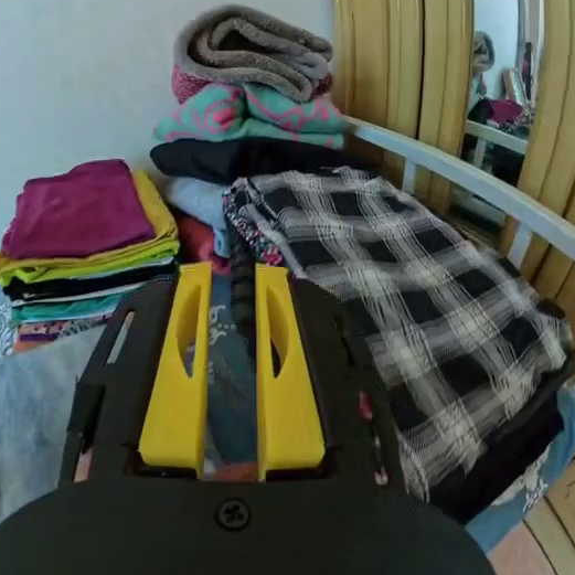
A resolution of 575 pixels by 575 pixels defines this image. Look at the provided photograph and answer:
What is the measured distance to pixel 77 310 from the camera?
0.562 meters

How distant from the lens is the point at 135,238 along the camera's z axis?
1.821ft

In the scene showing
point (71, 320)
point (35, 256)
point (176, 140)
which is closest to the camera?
point (35, 256)

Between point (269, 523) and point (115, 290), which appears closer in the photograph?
point (269, 523)

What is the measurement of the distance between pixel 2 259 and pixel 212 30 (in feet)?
2.142

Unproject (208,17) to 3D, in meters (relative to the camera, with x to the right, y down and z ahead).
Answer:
(-0.140, -0.569, 0.483)

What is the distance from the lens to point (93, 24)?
0.508m

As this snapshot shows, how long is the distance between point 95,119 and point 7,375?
0.720m

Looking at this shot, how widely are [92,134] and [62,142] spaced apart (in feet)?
0.299

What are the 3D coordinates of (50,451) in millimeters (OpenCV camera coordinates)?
(-279, 209, 273)

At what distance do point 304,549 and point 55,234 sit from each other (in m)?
0.648

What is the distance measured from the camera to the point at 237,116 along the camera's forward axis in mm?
608

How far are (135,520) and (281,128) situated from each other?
756 mm

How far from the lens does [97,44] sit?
552mm

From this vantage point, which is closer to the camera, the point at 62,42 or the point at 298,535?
the point at 298,535

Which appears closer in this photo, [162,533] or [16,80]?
[162,533]

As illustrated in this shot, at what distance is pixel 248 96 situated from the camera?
605 mm

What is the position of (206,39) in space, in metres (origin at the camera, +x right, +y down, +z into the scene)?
(-0.147, -0.522, 0.507)

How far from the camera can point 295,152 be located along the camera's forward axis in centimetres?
61.9

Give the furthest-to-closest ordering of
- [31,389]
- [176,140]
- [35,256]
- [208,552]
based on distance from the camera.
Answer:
[176,140] → [35,256] → [31,389] → [208,552]

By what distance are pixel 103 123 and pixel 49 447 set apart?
32.41 inches

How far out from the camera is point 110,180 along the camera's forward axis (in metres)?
0.607

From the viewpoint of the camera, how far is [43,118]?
0.584 m
